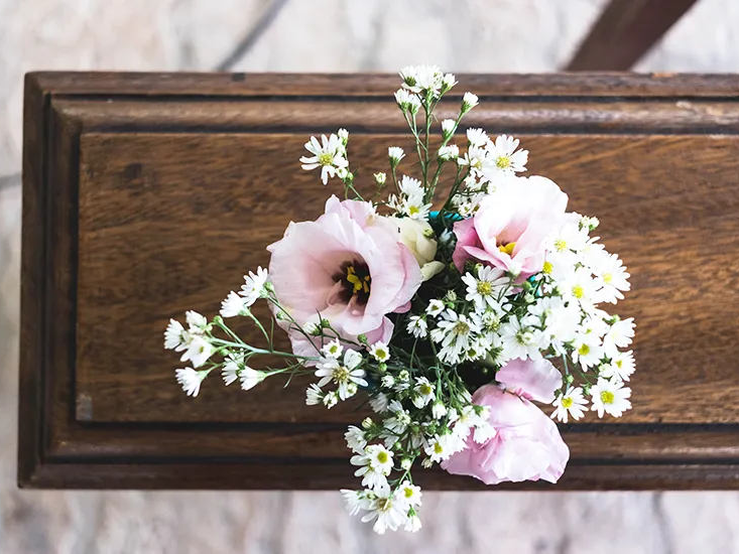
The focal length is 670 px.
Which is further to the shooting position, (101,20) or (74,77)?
(101,20)

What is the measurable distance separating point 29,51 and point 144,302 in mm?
689

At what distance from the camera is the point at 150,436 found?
0.63m

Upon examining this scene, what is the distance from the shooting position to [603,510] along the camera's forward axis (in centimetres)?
104

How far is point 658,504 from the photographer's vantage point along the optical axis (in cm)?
103

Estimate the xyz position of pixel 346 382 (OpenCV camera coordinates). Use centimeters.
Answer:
(-1, 6, 38)

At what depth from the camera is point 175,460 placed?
63cm

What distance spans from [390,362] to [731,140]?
43 centimetres

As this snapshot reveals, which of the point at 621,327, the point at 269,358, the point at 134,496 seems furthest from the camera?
the point at 134,496

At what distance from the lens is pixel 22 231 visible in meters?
0.63

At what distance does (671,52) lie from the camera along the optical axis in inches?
43.6

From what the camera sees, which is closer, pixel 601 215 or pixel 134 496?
pixel 601 215

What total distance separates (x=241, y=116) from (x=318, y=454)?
1.07 ft

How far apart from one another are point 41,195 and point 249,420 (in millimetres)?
290

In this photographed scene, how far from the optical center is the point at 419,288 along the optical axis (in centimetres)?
43

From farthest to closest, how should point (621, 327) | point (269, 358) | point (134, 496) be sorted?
point (134, 496), point (269, 358), point (621, 327)

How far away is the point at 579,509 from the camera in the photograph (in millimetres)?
1037

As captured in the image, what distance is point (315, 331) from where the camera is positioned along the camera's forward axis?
38 centimetres

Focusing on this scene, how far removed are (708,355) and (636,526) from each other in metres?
0.52

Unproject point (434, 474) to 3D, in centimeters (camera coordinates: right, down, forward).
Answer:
(6, 19, 63)

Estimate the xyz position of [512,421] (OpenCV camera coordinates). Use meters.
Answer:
(0.09, 0.09, 0.41)

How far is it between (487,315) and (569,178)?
0.31m

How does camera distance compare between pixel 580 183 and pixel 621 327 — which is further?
pixel 580 183
